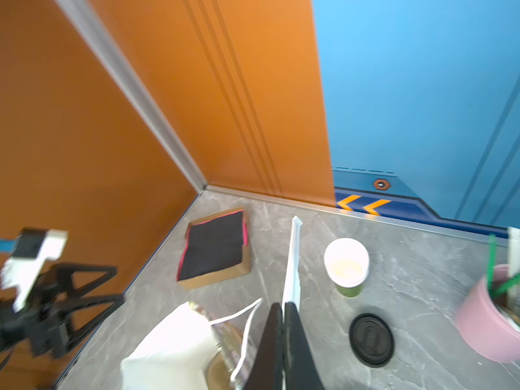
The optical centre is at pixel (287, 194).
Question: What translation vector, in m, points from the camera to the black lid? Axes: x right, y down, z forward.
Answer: (0.179, 0.287, 0.443)

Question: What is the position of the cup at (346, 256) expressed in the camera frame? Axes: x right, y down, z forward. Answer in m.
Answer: (0.132, 0.132, 0.466)

